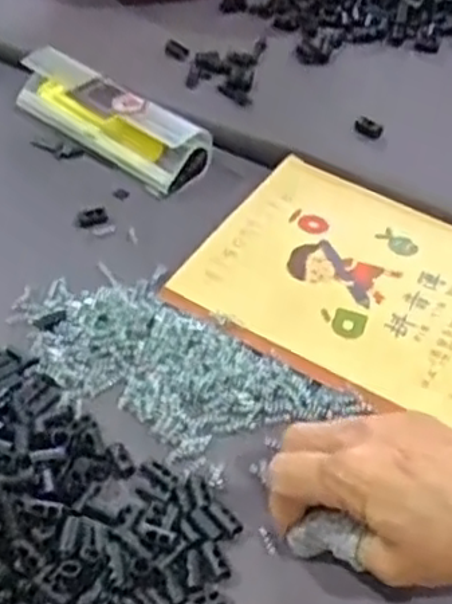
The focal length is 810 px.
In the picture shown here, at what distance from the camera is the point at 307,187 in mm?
531

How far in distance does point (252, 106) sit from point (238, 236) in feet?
0.428

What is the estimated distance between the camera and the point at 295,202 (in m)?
0.524

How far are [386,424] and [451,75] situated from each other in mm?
355

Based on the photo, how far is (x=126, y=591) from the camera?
13.66 inches

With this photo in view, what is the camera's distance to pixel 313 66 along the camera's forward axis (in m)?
0.621

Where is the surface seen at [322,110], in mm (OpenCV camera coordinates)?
(67, -130, 577)

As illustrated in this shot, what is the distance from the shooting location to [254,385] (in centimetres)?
42.7

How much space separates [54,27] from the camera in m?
0.678

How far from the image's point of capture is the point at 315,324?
1.502 feet

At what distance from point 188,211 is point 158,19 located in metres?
0.210

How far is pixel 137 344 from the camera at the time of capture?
452 millimetres

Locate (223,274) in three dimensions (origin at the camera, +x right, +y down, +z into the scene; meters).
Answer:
(-0.001, -0.015, 0.487)

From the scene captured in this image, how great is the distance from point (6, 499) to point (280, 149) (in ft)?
1.034

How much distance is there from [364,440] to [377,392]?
104 mm

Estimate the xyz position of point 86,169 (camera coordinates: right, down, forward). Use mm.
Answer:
(-96, -90, 582)

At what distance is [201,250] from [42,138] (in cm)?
18.4

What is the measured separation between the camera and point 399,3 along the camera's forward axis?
0.662 metres

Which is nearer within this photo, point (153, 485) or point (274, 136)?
point (153, 485)
